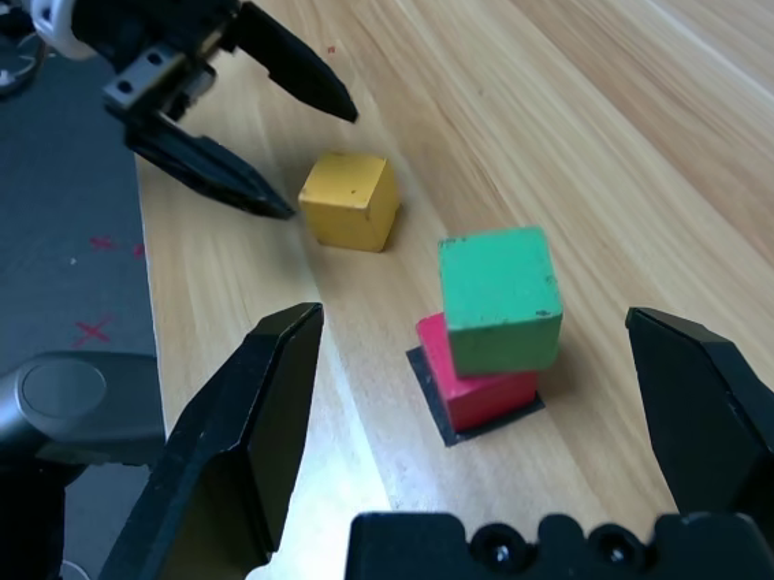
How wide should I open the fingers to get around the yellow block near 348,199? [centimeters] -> 5.6
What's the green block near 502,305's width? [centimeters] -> 4.0
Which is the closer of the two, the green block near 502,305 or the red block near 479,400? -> green block
